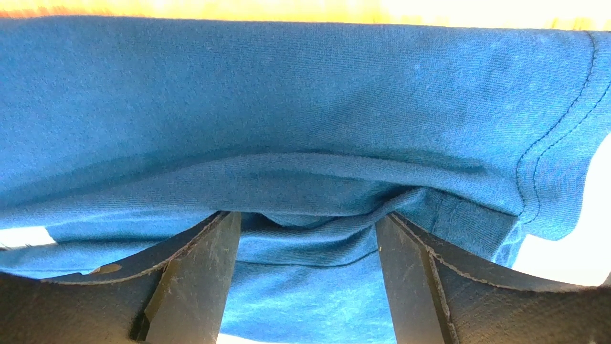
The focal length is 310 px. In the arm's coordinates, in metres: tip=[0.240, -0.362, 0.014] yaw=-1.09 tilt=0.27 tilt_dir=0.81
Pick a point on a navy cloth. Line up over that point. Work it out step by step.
Navy cloth: at (312, 125)
Spot straight below the gripper: (308, 214)
Gap right in the image ≈ 0.001 m
Gap up in the image ≈ 0.048 m
Image right, in the arm's axes = (cos(yaw), sin(yaw)) = (cos(-1.09), sin(-1.09)) = (0.462, -0.887)
Image up, in the arm's axes = (-sin(yaw), cos(yaw)) = (0.887, 0.462)
Move = gap right × image right + gap up × image up = 0.001 × (0.462, -0.887) + 0.048 × (0.887, 0.462) = (0.043, 0.021) m
Goal = tip + move = (0.240, -0.362) + (0.043, 0.021) = (0.283, -0.341) m
Distance to move = √(0.043² + 0.021²) = 0.048 m
Already lined up (within 0.02 m)? 0.048 ≥ 0.02, so no
